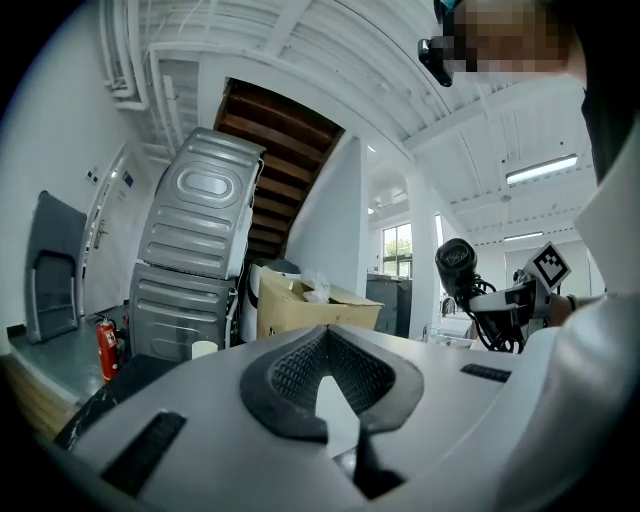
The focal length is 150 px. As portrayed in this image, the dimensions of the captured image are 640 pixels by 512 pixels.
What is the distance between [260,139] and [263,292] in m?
1.418

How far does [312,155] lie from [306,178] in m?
0.272

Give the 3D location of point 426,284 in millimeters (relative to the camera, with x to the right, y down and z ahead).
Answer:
(1013, 305, 1263)

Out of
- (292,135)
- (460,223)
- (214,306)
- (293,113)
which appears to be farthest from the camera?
(460,223)

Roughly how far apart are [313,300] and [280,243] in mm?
1746

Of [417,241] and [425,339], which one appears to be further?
[417,241]

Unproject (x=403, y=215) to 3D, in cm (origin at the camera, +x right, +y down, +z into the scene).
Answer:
(272.7, -123.6, 455.4)

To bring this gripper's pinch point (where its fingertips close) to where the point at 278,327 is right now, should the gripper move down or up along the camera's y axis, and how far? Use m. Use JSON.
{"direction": "down", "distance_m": 0.240}

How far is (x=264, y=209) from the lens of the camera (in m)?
1.804

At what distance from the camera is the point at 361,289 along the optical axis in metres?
1.005

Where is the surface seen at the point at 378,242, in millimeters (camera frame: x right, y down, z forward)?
(2023, -364, 5101)

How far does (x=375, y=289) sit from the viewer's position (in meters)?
1.202

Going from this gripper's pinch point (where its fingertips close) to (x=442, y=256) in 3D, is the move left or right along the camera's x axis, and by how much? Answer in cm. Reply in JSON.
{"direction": "right", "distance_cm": 19.0}

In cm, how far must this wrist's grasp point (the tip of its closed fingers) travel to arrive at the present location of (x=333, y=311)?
53.6

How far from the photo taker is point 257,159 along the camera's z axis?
2.543 feet

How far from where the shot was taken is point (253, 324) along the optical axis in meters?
1.188

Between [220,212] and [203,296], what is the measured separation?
41.2cm

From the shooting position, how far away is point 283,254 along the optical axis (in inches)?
94.92

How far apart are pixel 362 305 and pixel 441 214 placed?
106.88 inches

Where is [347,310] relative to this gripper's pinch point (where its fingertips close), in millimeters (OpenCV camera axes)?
(110, 203, 529)

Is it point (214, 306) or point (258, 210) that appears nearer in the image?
point (214, 306)

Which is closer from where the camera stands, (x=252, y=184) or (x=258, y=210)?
(x=252, y=184)

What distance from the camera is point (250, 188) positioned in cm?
77.2

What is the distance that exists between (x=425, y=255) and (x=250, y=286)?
1716mm

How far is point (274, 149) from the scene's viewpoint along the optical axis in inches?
52.88

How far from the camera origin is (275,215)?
1.950m

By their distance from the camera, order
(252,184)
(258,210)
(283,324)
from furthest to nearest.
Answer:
(258,210), (252,184), (283,324)
